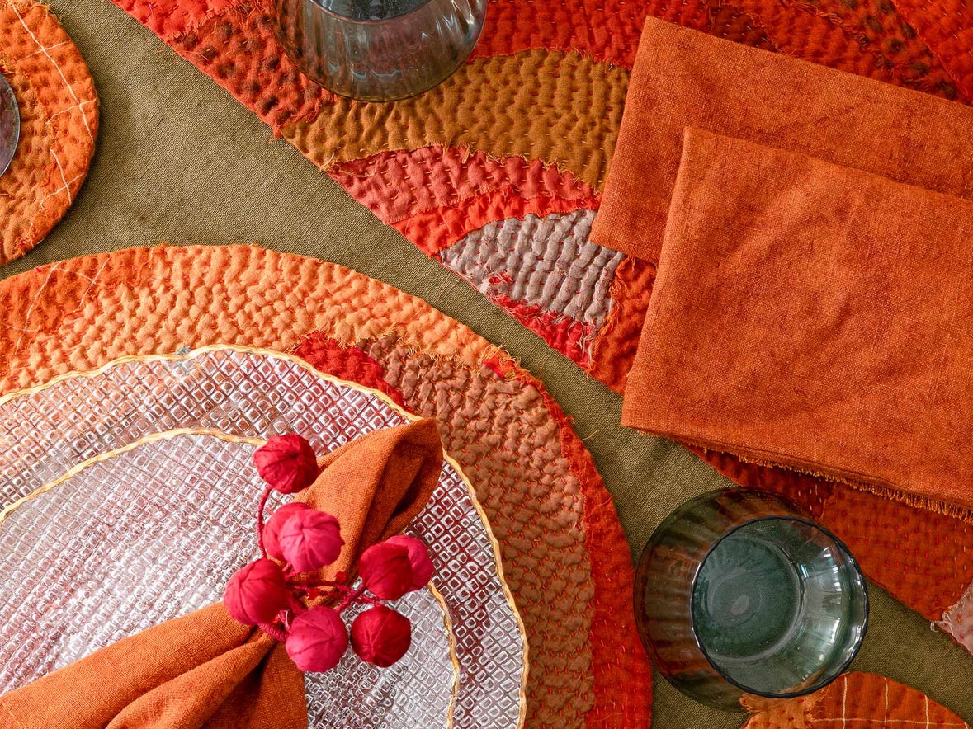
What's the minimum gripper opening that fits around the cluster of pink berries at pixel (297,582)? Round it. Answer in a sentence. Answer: Width-wise, the cluster of pink berries at pixel (297,582) comes in at 9 centimeters.
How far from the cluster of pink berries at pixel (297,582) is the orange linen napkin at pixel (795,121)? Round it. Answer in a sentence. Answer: The segment joining the orange linen napkin at pixel (795,121) and the cluster of pink berries at pixel (297,582) has a length of 29 centimeters.
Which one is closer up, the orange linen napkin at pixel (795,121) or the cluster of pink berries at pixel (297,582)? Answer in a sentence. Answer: From the camera's viewpoint, the closer of the orange linen napkin at pixel (795,121) and the cluster of pink berries at pixel (297,582) is the cluster of pink berries.
